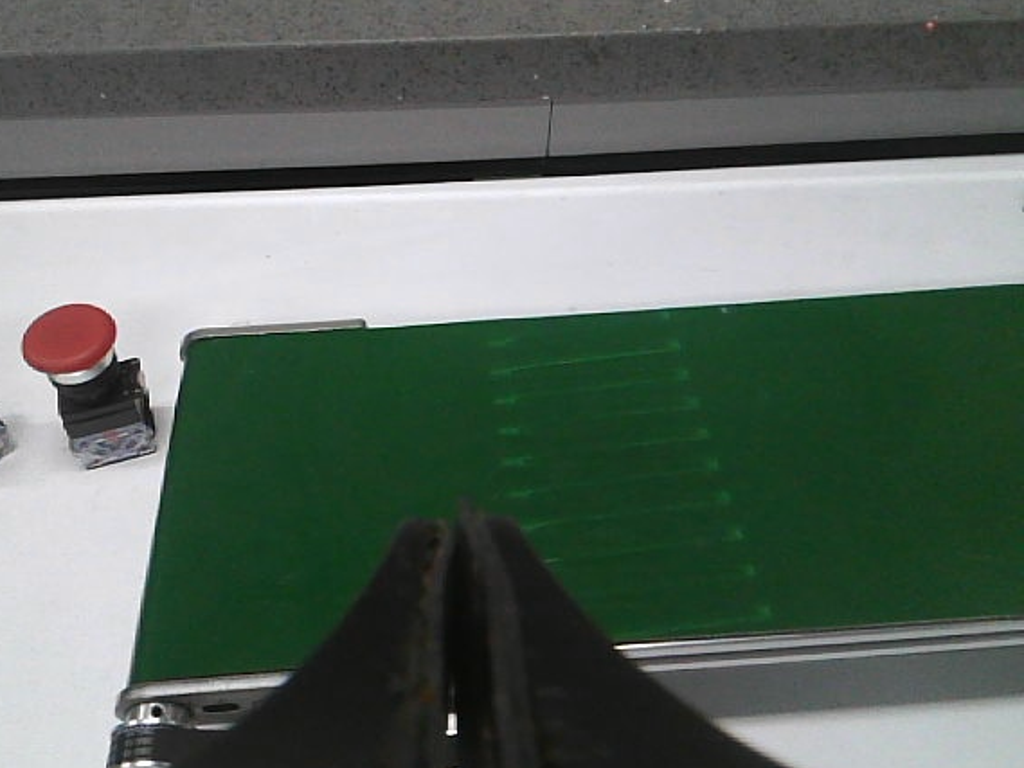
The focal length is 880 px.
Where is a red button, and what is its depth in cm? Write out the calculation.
Location: (71, 337)
Endpoints: (24, 339), (114, 339)
Size in pixels = 114 - 24 = 90 px
True size: about 3.7 cm
Distance = focal length * true size / size in pixels = 880 * 3.7 / 90 = 36.2 cm
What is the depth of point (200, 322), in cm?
47.9
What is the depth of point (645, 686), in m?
0.075
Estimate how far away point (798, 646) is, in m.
0.287
